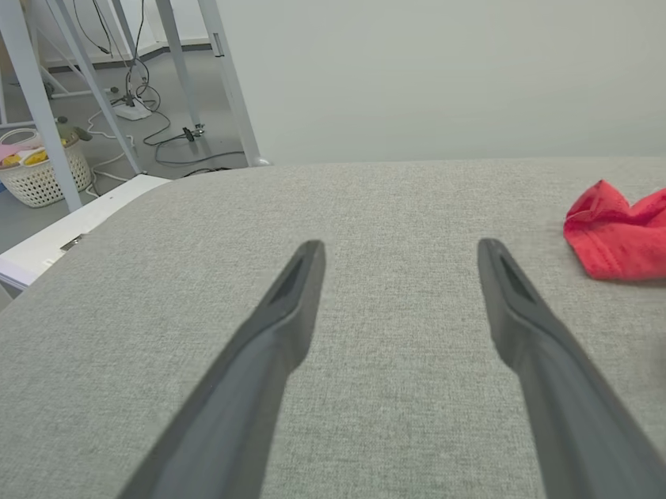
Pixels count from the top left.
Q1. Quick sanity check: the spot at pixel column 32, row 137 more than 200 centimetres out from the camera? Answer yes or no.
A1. No

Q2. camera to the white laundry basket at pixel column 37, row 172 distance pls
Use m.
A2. 1.180 metres

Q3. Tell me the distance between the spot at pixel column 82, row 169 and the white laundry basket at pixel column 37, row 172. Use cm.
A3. 11.6 centimetres

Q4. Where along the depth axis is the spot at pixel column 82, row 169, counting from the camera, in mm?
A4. 1268 millimetres

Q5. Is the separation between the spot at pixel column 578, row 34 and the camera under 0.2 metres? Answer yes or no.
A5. No

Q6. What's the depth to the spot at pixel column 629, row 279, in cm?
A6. 20.6 centimetres

